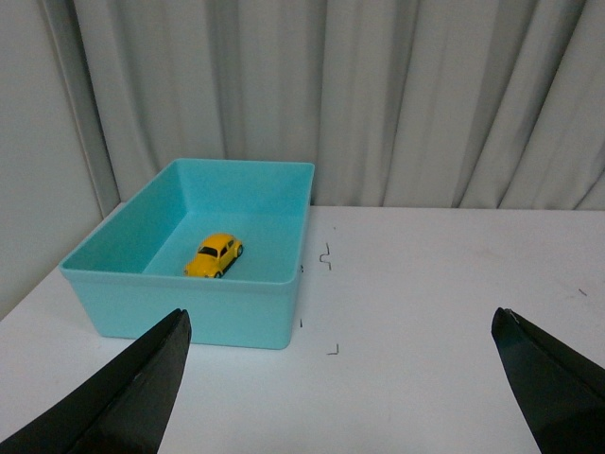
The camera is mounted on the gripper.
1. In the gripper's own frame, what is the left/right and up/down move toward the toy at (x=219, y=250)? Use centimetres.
left: 11.5 / down: 19.6
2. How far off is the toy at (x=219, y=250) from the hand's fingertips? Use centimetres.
40.6
